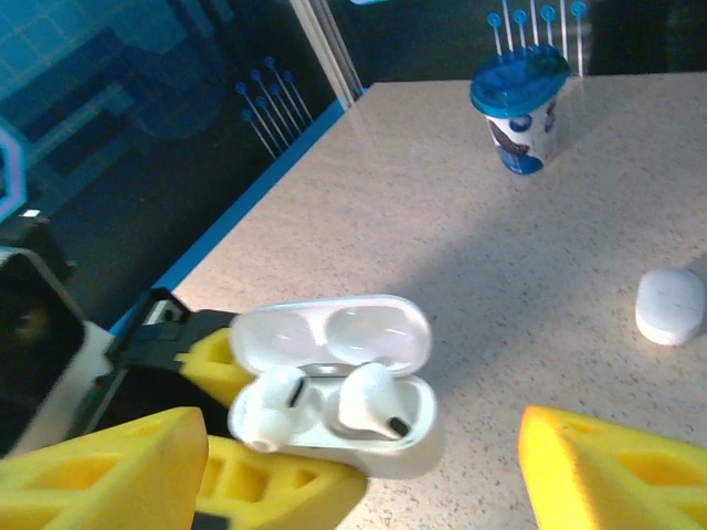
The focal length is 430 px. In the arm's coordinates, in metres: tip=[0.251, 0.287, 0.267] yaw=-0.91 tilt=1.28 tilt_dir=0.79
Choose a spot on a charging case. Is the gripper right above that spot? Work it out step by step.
Charging case: pixel (355, 330)
Spot straight below the gripper: (394, 465)
Gap right in the image ≈ -0.006 m
Gap up in the image ≈ 0.034 m
Image right, in the arm's axes = (cos(yaw), sin(yaw)) = (cos(-0.91), sin(-0.91)) = (0.614, -0.790)
Image up, in the arm's axes = (-sin(yaw), cos(yaw)) = (0.790, 0.614)
Move = gap right · image right + gap up · image up = -0.006 · (0.614, -0.790) + 0.034 · (0.790, 0.614) = (0.023, 0.026) m
Goal = tip + move = (0.251, 0.287) + (0.023, 0.026) = (0.274, 0.313) m
Length of the move = √(0.023² + 0.026²) = 0.035 m
Lined up (within 0.02 m)? 0.035 ≥ 0.02, so no
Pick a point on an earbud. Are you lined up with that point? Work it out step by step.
Earbud: pixel (369, 400)
Spot straight below the gripper: (394, 465)
Gap right in the image ≈ -0.001 m
Gap up in the image ≈ 0.011 m
Image right, in the arm's axes = (cos(yaw), sin(yaw)) = (cos(-0.91), sin(-0.91)) = (0.614, -0.790)
Image up, in the arm's axes = (-sin(yaw), cos(yaw)) = (0.790, 0.614)
Move = gap right · image right + gap up · image up = -0.001 · (0.614, -0.790) + 0.011 · (0.790, 0.614) = (0.008, 0.008) m
Goal = tip + move = (0.251, 0.287) + (0.008, 0.008) = (0.259, 0.295) m
Length of the move = √(0.008² + 0.008²) = 0.011 m
Lined up (within 0.02 m)? 0.011 < 0.02, so yes
